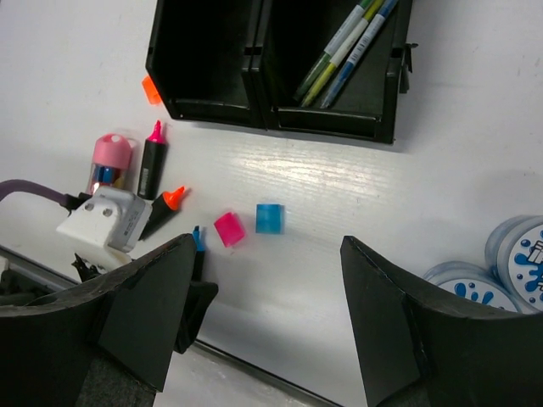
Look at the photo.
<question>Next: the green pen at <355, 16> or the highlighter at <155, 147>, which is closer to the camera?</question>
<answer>green pen</answer>
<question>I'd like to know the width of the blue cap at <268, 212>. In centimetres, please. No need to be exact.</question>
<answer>3</answer>
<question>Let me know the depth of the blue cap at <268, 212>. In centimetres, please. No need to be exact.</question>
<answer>34</answer>
